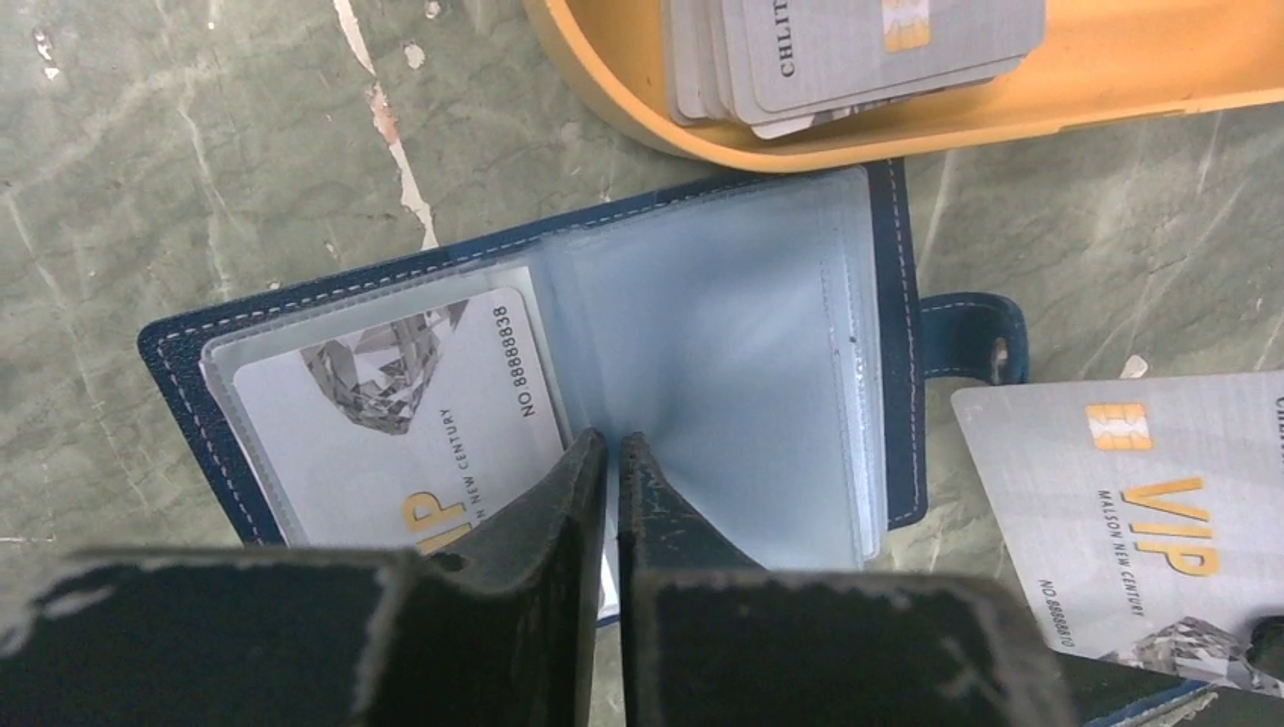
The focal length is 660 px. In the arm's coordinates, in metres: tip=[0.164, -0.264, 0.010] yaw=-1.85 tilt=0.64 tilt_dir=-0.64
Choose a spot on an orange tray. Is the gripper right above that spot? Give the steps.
Orange tray: at (1134, 59)
Where the gripper would land: (608, 434)
Error right in the picture ≈ 0.121 m
Error up in the picture ≈ 0.086 m
Picture right, in the arm's axes = (cos(yaw), sin(yaw)) = (cos(-1.85), sin(-1.85)) = (-0.276, -0.961)
Picture up, in the arm's axes = (-sin(yaw), cos(yaw)) = (0.961, -0.276)
Move = error right × picture right + error up × picture up = 0.121 × (-0.276, -0.961) + 0.086 × (0.961, -0.276) = (0.049, -0.140) m
New position = tip + move = (0.164, -0.264) + (0.049, -0.140) = (0.213, -0.404) m
Distance to move = √(0.049² + (-0.140)²) = 0.148 m
Lined up (within 0.02 m)? 0.148 ≥ 0.02, so no
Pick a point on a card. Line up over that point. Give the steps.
Card: at (1130, 468)
Where the gripper would land: (608, 434)
Error right in the picture ≈ 0.085 m
Error up in the picture ≈ 0.010 m (measured parallel to the ground, though from here the point appears below the landing spot)
Picture right, in the arm's axes = (cos(yaw), sin(yaw)) = (cos(-1.85), sin(-1.85)) = (-0.276, -0.961)
Picture up, in the arm's axes = (-sin(yaw), cos(yaw)) = (0.961, -0.276)
Move = error right × picture right + error up × picture up = 0.085 × (-0.276, -0.961) + 0.010 × (0.961, -0.276) = (-0.014, -0.084) m
New position = tip + move = (0.164, -0.264) + (-0.014, -0.084) = (0.150, -0.348) m
Distance to move = √((-0.014)² + (-0.084)²) = 0.085 m
Already lined up (within 0.02 m)? 0.085 ≥ 0.02, so no
